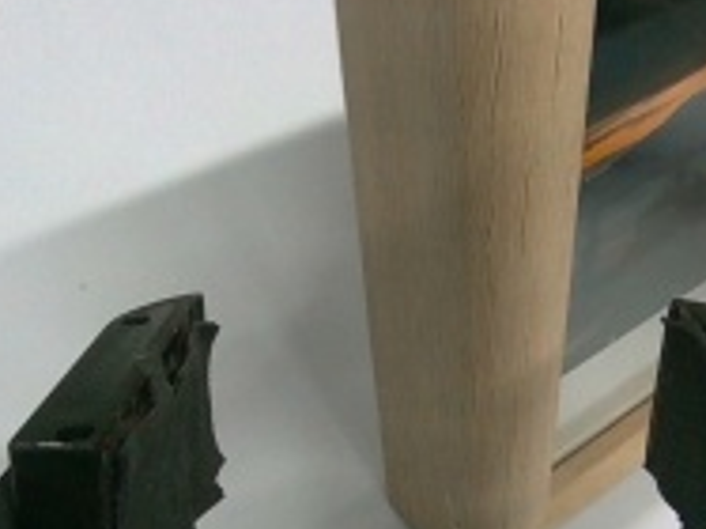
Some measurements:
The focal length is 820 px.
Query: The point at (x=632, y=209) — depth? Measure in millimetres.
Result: approx. 141 mm
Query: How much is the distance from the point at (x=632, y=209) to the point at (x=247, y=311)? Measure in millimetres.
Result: approx. 86 mm
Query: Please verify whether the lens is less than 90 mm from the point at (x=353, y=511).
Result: no
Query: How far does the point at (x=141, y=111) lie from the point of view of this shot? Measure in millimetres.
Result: approx. 214 mm
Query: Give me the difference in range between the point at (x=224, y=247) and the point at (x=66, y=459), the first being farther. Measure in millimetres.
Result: approx. 124 mm
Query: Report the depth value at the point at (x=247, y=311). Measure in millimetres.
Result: approx. 184 mm
